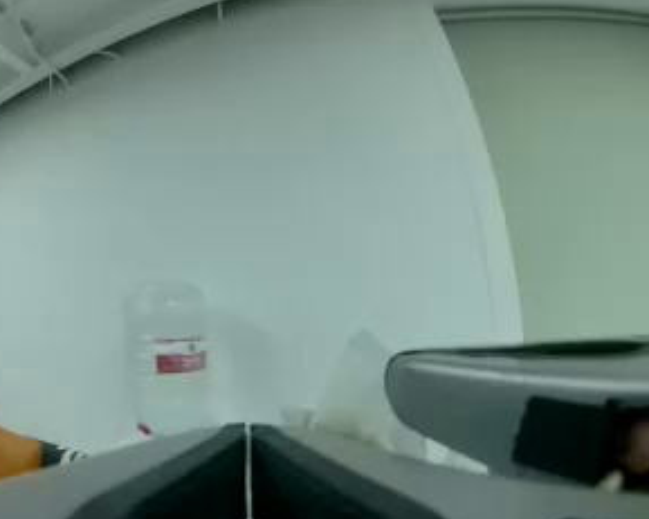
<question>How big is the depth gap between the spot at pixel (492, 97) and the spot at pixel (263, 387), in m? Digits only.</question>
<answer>0.29</answer>
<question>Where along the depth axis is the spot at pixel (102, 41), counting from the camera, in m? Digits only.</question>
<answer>1.35</answer>
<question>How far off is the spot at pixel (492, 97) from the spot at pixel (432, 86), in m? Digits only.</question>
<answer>0.35</answer>
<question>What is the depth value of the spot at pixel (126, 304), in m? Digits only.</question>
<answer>0.91</answer>
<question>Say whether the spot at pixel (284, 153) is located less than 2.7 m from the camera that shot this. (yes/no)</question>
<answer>Yes</answer>
